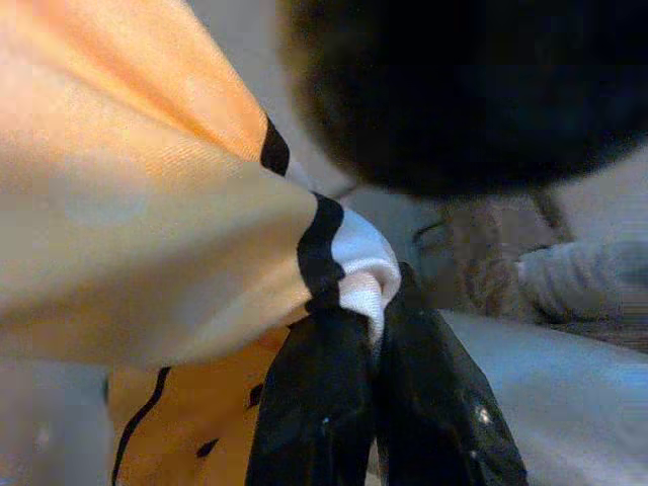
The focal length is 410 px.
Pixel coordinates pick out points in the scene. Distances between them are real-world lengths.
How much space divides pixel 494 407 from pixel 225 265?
0.047 metres

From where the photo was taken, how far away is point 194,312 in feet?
0.224

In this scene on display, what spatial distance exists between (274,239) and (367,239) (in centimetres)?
1.7

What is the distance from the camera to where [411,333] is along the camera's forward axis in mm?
68

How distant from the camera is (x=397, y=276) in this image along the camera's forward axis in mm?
74

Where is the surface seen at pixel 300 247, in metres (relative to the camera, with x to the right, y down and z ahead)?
(-0.005, 0.001, 0.070)

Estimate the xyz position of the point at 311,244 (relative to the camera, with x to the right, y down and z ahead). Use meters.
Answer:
(-0.003, 0.000, 0.071)

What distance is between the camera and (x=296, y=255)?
0.070m

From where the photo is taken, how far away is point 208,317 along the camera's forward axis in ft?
0.227

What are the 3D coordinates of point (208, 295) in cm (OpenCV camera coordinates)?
(-2.0, 0.8, 6.8)

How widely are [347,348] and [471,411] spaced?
20 mm

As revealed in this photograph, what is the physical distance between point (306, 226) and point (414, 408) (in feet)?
0.109

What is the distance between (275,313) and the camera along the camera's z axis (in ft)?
0.225

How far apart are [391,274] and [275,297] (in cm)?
2.1

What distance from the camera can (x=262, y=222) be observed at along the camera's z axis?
0.221 feet

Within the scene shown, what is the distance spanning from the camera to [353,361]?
6.5cm

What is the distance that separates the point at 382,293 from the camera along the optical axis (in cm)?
7.3
